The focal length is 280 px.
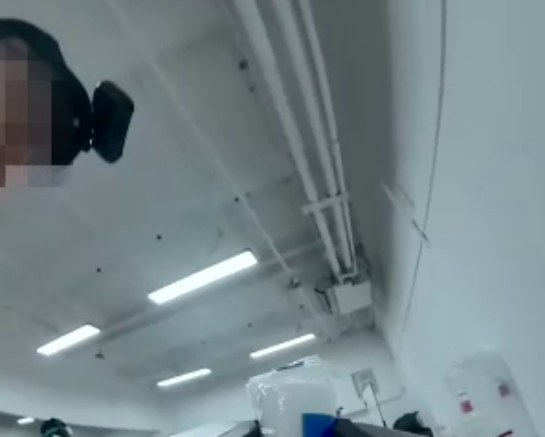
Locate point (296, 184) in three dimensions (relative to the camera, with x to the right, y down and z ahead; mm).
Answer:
(267, -389, 3192)

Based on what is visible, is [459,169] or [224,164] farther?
[224,164]

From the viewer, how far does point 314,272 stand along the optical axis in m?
3.984

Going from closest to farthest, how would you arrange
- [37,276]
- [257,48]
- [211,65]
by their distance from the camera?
1. [257,48]
2. [211,65]
3. [37,276]

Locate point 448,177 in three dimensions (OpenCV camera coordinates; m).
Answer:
(0.819, -0.228, 1.188)

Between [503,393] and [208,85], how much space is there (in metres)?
3.000

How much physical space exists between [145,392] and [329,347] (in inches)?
159.73

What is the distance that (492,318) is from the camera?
103.6 cm

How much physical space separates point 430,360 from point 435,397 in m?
0.552

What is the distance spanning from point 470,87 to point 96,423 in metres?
6.680

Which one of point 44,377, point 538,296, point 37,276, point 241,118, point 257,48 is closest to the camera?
point 538,296

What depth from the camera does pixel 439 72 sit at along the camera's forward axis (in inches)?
38.80

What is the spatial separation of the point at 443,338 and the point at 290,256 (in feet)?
7.257

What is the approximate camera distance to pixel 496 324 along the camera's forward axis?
3.330 feet

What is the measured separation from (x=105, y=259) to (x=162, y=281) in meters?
0.859

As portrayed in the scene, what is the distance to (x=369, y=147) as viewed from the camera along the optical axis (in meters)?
2.260

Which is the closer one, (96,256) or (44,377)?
(96,256)

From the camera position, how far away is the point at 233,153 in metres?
2.852

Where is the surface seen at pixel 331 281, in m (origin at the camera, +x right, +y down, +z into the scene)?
(0.787, 0.833, 3.576)

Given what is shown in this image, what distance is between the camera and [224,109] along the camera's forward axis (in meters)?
2.568

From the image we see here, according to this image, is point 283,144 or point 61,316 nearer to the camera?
point 283,144

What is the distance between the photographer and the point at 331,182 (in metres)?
2.071

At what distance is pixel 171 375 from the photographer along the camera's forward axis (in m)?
4.929
